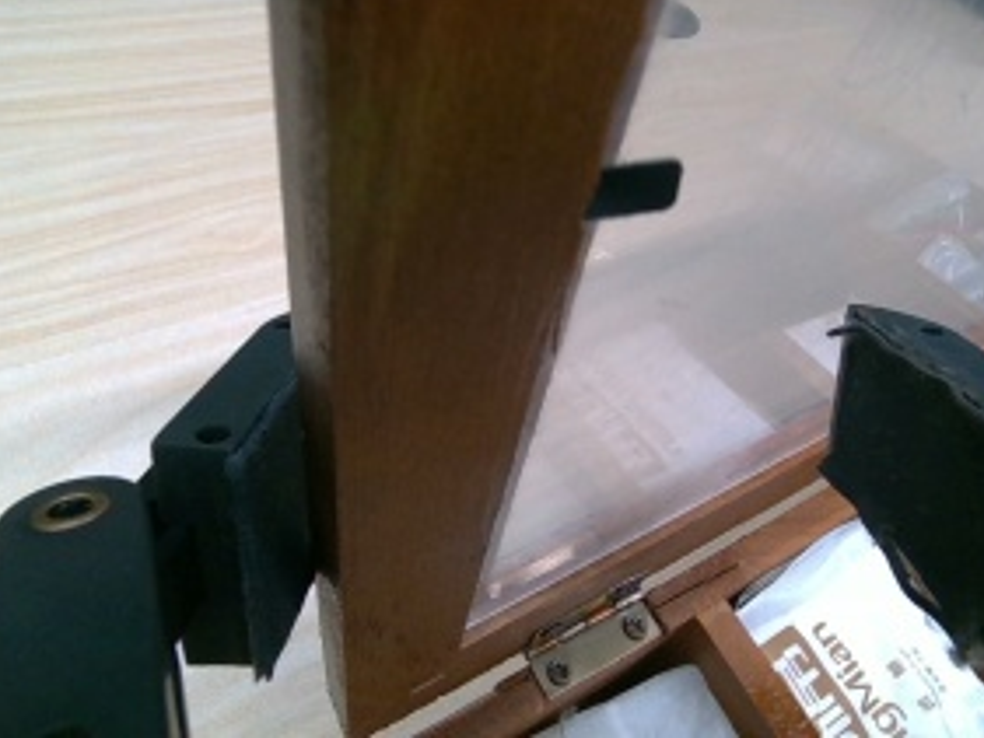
**Question:** How long is it, the hinge at 611,627? [m] A rough figure will do.
**Answer:** About 0.02 m.

**Question:** Find the true width of the hinge at 611,627. [m] A rough figure will do.
**Answer:** About 0.01 m.

**Question:** Please report the distance between the lens and the hinge at 611,627. [m] A rough figure will do.
**Answer:** About 0.13 m.

